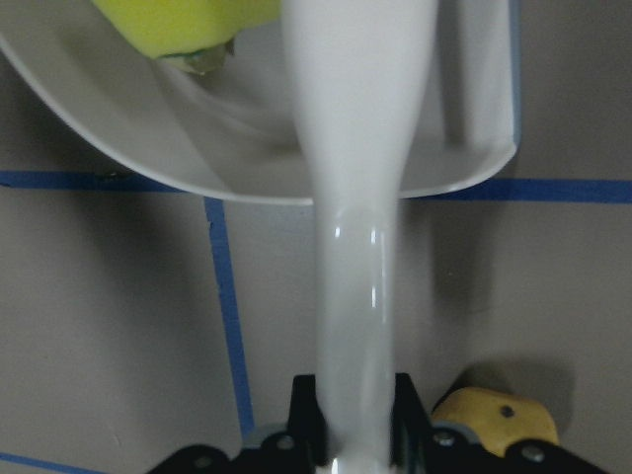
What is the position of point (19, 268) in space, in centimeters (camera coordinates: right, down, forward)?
(-17.8, 2.0, 26.7)

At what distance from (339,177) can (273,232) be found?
11.0 centimetres

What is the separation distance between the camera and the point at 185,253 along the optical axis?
0.780 ft

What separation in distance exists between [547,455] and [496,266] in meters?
0.112

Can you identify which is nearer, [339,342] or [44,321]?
[339,342]

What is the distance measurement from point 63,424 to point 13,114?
0.220 m

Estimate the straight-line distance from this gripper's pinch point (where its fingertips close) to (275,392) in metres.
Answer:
0.119

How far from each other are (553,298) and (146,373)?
23.4cm

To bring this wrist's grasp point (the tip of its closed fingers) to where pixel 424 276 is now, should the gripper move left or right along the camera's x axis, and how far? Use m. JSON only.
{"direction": "right", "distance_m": 0.037}

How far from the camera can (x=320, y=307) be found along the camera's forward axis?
0.417ft

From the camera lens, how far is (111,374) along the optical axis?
290mm

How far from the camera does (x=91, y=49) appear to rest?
0.518ft

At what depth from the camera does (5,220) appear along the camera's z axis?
0.833 feet

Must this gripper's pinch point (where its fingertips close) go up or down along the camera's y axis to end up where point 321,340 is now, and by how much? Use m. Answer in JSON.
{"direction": "up", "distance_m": 0.030}

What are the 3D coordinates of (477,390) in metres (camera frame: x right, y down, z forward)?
(0.078, 0.079, 0.229)

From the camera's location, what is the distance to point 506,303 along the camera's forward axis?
212 mm

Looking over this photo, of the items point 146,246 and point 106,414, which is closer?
point 146,246

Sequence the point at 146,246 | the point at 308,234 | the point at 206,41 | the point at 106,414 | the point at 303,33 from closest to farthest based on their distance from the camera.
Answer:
the point at 303,33
the point at 206,41
the point at 308,234
the point at 146,246
the point at 106,414

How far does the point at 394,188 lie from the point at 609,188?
0.114m

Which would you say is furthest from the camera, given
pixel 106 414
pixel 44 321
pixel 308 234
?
pixel 106 414

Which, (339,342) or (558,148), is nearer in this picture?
(339,342)

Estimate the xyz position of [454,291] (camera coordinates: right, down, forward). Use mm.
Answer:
(63, 27, 215)

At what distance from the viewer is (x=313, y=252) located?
222 millimetres

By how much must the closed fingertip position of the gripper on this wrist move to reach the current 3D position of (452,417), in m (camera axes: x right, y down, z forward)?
(0.051, 0.026, 0.054)

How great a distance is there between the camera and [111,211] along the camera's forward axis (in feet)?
0.774

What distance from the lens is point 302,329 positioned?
243 mm
